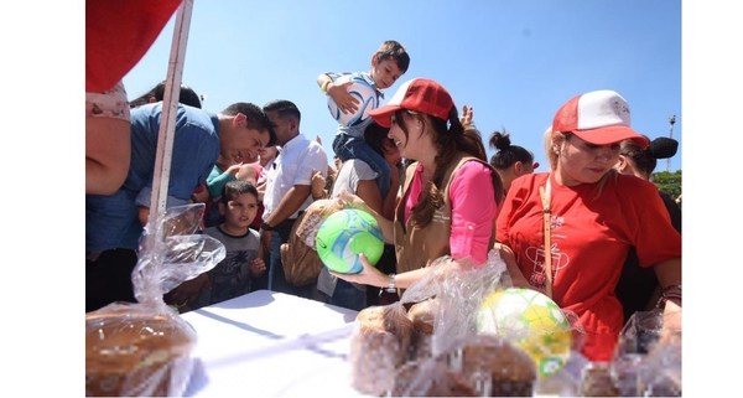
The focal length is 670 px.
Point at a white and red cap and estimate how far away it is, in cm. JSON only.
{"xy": [597, 119], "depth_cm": 166.3}
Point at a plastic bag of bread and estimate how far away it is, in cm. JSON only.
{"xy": [455, 298], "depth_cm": 142.2}
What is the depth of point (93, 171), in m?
1.298
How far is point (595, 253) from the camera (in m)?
1.663
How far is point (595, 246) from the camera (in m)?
1.661
